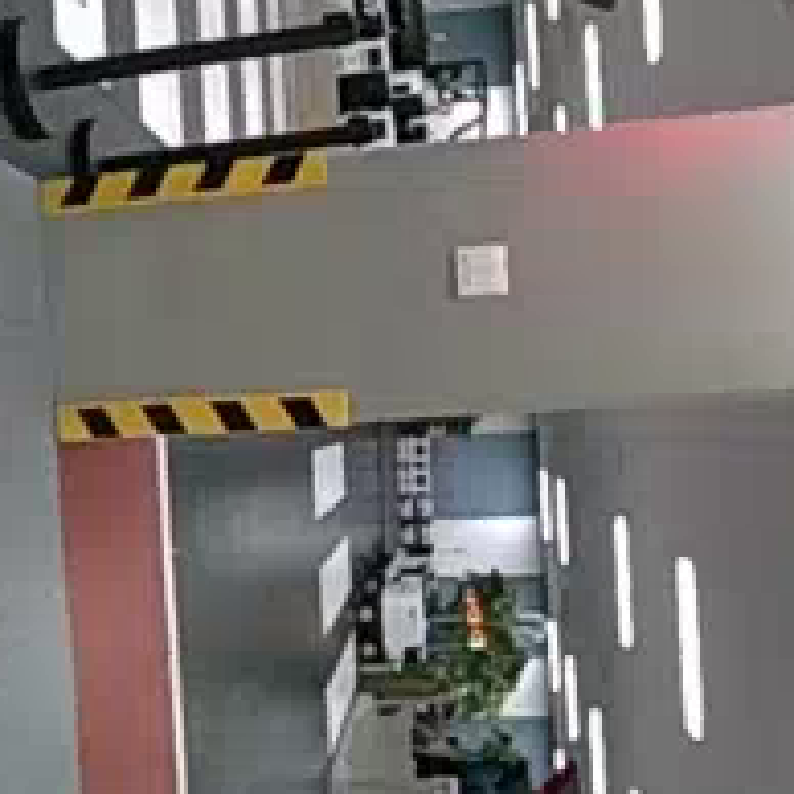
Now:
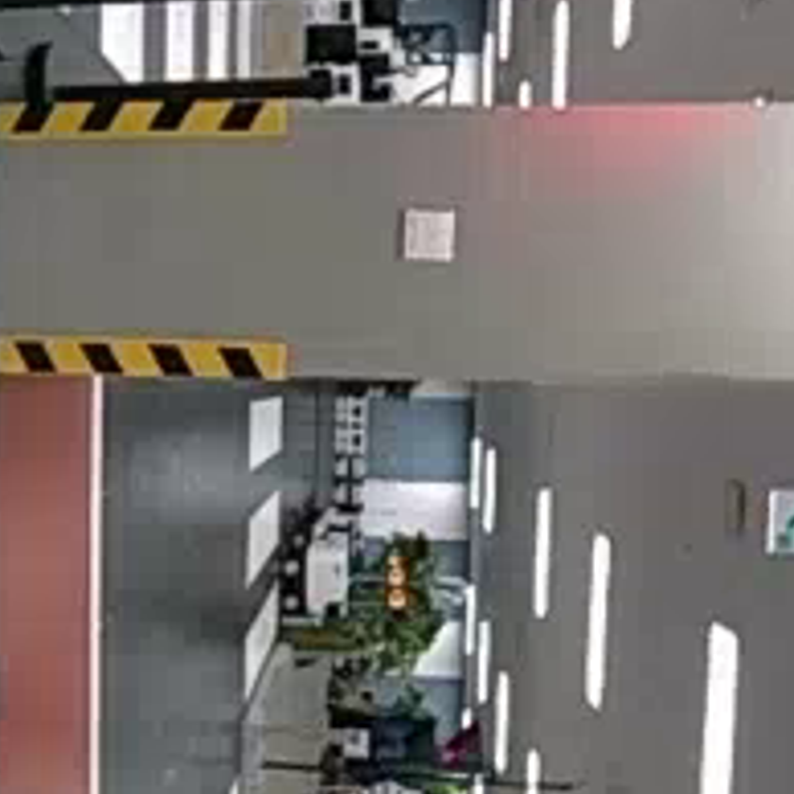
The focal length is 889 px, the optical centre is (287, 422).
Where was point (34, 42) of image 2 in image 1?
[78, 119]
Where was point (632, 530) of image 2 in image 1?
[718, 552]
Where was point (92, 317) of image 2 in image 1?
[152, 378]
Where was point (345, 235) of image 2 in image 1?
[397, 275]
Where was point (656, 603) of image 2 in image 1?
[751, 626]
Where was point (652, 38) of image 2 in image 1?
[686, 51]
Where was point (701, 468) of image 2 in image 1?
[785, 482]
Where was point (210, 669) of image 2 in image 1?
[293, 721]
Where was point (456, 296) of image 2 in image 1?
[517, 330]
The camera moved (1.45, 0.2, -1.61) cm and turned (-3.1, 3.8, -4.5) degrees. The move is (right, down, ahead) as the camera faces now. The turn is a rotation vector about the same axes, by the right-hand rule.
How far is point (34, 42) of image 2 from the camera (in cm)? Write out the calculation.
In image 1: (78, 119)
Lens distortion: small
Corrected for the turn = (78, 119) rotated by (3.1, -3.8, 4.5) degrees = (37, 40)
Parallax in x = 37 - 34 = 3 px, too small to triangulate
Depth ≈ 266.0 cm
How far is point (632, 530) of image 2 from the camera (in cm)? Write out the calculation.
In image 1: (718, 552)
Lens distortion: small
Corrected for the turn = (718, 552) rotated by (3.1, -3.8, 4.5) degrees = (635, 530)
Parallax in x = 635 - 632 = 3 px, too small to triangulate
Depth ≈ 583.5 cm
